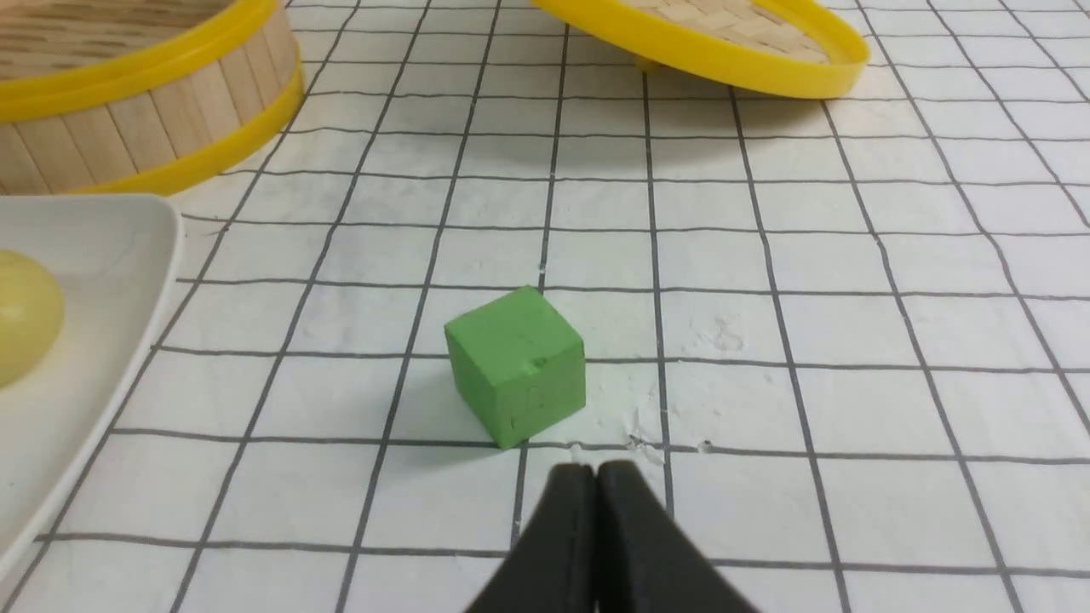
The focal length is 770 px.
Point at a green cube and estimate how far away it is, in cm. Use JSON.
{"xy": [517, 363], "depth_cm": 24.5}
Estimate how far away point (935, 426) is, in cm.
27.0
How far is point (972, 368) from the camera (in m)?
0.289
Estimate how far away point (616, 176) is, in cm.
38.5
